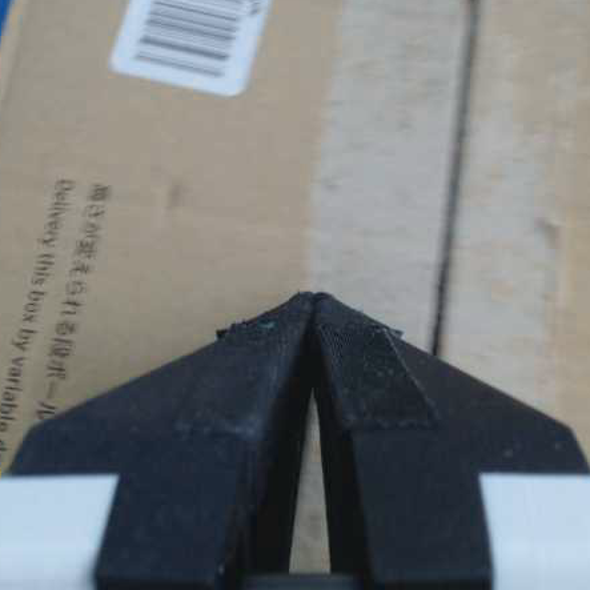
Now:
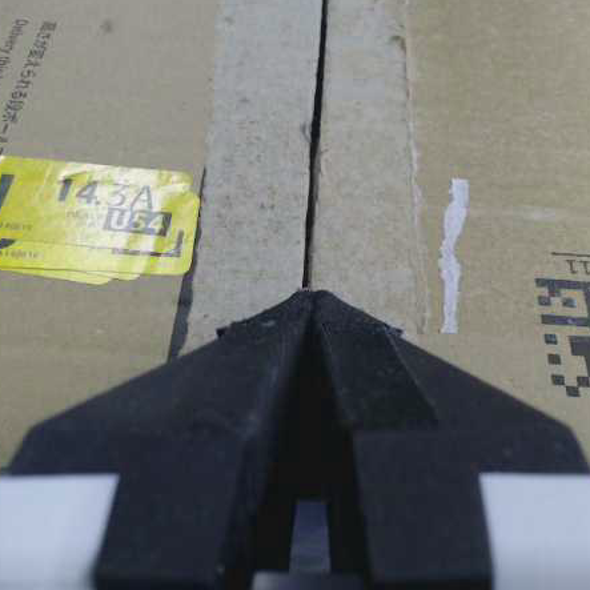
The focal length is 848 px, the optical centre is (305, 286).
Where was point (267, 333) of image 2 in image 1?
on the gripper
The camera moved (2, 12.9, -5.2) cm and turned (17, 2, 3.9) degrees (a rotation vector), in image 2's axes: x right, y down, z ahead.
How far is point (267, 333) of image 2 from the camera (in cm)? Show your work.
Match in image 1: it moves with the camera, so can't triangulate
Estimated depth ~ 12.6 cm
